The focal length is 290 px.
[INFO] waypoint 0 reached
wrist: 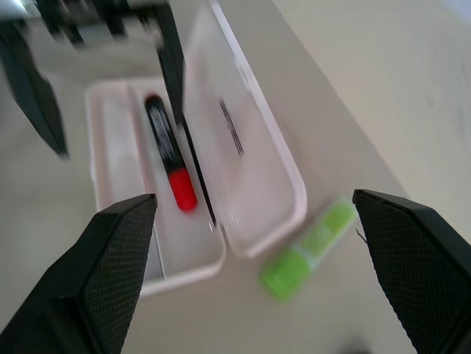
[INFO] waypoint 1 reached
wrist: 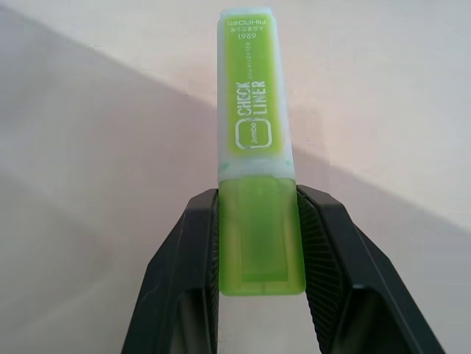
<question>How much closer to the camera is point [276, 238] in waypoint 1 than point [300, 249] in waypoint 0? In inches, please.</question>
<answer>5.7 inches</answer>
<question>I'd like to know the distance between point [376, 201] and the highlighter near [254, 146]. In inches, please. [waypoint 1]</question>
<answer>2.8 inches</answer>
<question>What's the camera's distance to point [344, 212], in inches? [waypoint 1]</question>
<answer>2.8 inches</answer>
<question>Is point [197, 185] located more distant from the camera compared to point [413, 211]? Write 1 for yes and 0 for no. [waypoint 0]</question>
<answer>1</answer>
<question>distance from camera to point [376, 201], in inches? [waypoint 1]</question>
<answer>5.1 inches</answer>
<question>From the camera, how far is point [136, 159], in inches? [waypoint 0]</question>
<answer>9.9 inches</answer>
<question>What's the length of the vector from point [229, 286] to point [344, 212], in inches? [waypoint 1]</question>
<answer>1.4 inches</answer>
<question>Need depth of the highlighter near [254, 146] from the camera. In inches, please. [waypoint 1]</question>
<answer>3.6 inches</answer>
